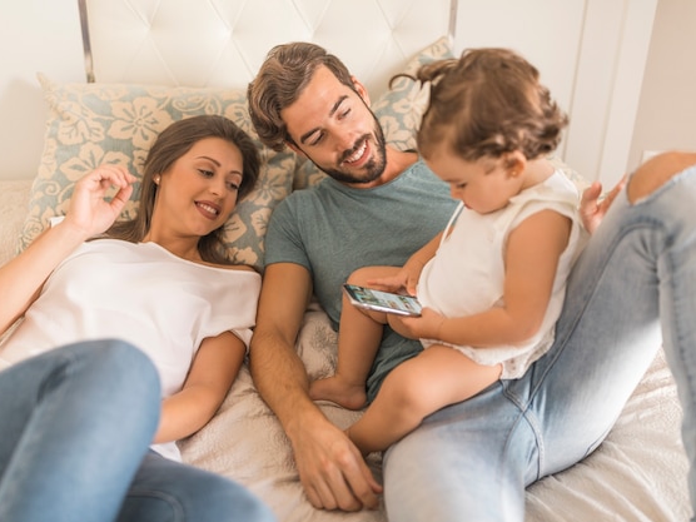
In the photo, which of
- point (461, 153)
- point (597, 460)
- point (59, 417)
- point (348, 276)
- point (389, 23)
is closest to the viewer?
point (59, 417)

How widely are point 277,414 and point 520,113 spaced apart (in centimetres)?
70

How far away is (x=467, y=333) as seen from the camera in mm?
978

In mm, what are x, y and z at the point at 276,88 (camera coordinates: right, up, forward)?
(-163, 392, 1395)

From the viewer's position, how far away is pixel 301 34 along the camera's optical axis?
1898 millimetres

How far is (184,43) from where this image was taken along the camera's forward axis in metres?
1.85

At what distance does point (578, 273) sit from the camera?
96 centimetres

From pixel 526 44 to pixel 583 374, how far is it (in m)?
1.44

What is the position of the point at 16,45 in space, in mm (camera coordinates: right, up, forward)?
(-991, 644, 1824)

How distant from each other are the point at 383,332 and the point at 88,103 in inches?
40.6

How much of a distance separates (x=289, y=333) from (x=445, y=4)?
1.20 m

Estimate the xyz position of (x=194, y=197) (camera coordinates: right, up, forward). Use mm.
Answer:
(-358, 149, 1433)

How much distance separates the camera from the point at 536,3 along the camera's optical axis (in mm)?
2028

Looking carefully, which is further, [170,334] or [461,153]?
[170,334]

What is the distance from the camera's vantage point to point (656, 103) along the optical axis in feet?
7.08

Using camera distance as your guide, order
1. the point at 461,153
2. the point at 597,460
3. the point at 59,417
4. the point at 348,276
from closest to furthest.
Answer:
1. the point at 59,417
2. the point at 461,153
3. the point at 597,460
4. the point at 348,276

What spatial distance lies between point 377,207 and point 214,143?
16.6 inches

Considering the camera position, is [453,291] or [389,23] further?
[389,23]

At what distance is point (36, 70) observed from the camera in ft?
6.08

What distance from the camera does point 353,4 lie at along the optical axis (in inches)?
74.5

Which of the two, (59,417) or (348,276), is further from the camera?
(348,276)

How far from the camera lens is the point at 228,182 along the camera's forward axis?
58.5 inches

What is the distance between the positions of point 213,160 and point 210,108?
1.01 feet
